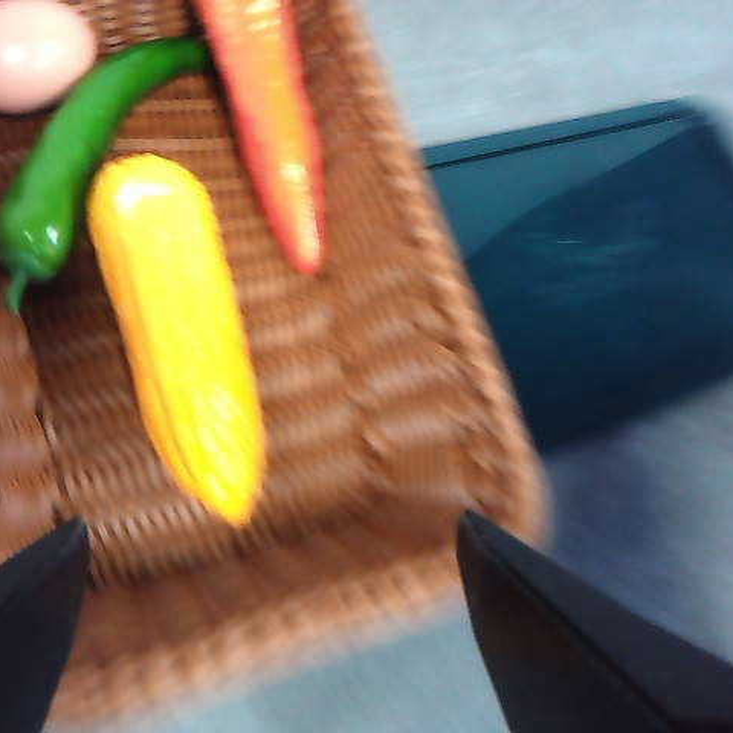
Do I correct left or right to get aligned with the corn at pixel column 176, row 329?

Left

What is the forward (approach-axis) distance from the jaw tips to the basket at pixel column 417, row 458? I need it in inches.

5.6 inches

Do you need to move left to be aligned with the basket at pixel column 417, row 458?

No

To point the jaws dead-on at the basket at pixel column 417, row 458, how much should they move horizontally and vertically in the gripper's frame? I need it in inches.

Right: 2.2 inches / down: 2.4 inches

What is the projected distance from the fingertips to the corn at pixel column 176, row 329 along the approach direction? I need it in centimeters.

13.1 centimeters

